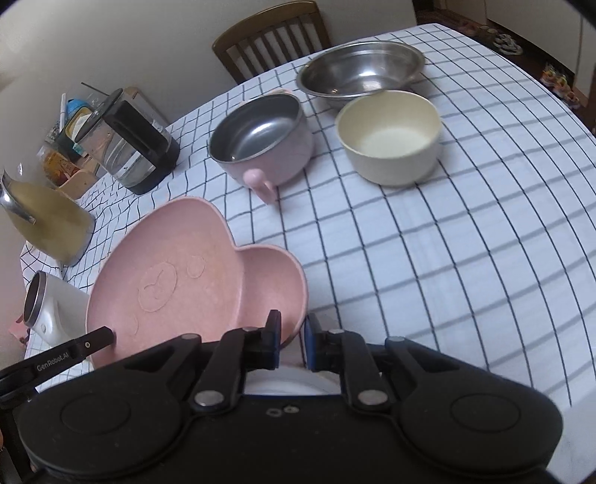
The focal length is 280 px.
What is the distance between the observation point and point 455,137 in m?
0.273

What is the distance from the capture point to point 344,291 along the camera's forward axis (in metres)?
0.252

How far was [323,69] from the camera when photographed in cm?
37.0

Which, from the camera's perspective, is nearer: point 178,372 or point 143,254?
point 178,372

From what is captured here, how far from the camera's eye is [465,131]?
10.65 inches

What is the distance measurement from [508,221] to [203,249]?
282mm

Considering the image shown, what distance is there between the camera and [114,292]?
218 mm

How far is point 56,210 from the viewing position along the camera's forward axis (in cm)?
43.0

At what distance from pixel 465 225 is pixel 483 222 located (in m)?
0.020

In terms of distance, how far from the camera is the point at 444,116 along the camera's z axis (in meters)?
0.291

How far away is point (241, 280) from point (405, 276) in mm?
146

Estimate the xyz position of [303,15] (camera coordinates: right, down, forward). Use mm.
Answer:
(44, -952, 802)

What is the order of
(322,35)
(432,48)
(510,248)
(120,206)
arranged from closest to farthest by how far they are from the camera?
(510,248), (432,48), (120,206), (322,35)

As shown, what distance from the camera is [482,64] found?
0.306m

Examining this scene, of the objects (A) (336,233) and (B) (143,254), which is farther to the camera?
(A) (336,233)

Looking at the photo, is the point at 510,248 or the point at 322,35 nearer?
the point at 510,248

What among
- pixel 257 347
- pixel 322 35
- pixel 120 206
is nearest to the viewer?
pixel 257 347

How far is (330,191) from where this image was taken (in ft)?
1.008

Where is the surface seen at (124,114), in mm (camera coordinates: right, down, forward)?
(-248, -206, 318)

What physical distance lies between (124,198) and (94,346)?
1.404ft

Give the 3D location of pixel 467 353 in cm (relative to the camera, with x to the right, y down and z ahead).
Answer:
(14.4, 8.2, 18.4)

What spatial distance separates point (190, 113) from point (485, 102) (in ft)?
1.930

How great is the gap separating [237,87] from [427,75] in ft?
1.283
